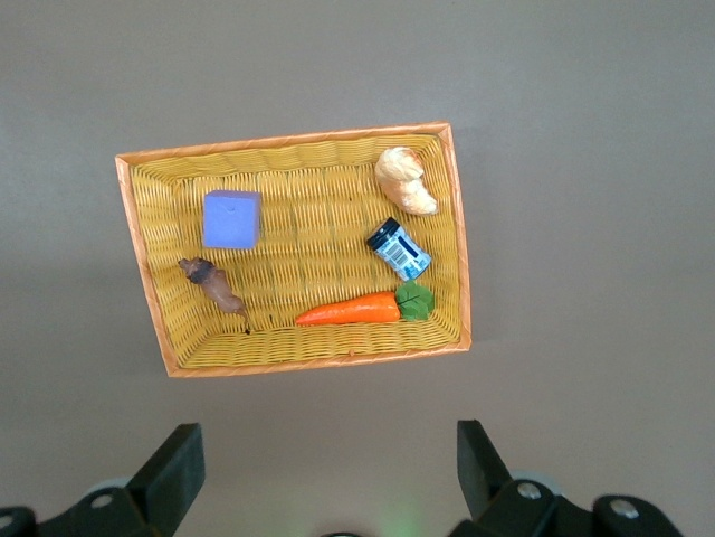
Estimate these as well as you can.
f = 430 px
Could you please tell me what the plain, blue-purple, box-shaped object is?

A blue-purple block

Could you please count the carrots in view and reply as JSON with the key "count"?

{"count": 1}

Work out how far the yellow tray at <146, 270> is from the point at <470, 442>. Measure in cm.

It comes to 48.3 centimeters.

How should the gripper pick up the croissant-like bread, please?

Gently, without squeezing hard

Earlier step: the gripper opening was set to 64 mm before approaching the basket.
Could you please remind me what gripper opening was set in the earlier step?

The gripper opening was set to 64 mm.

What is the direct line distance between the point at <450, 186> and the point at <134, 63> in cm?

Somewhere around 42.4 centimeters.

